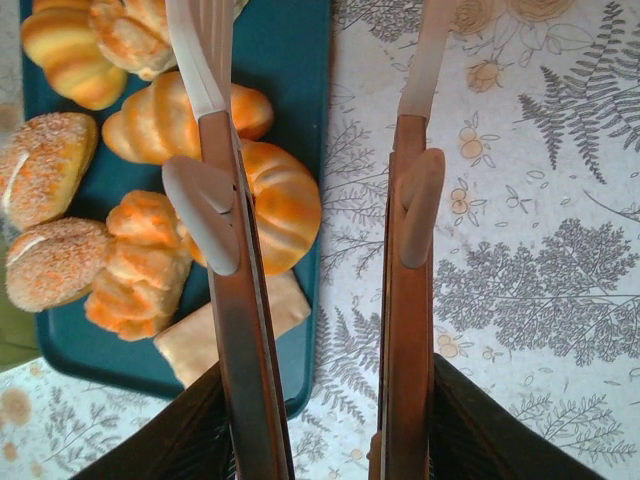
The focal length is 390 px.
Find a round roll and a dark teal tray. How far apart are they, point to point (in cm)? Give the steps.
Round roll: pixel (54, 260), depth: about 28.5 cm
Dark teal tray: pixel (283, 35), depth: about 26.7 cm
Gap in the image plane: about 23.1 cm
Depth gap = 28.5 - 26.7 = 1.8 cm
Distance = sqrt(gap in the image plane^2 + depth gap^2) = sqrt(23.1^2 + 1.8^2) = 23.2 cm
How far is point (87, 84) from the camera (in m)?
0.286
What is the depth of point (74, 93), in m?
0.291
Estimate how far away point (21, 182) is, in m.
0.279
